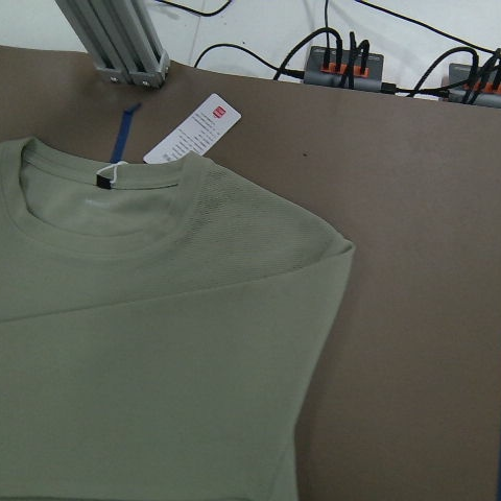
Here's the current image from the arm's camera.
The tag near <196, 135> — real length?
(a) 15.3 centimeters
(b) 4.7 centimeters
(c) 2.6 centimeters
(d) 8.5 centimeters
d
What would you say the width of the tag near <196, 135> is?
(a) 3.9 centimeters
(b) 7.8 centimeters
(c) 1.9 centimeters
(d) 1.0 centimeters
a
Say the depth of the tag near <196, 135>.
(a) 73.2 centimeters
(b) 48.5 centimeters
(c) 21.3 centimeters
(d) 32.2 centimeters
b
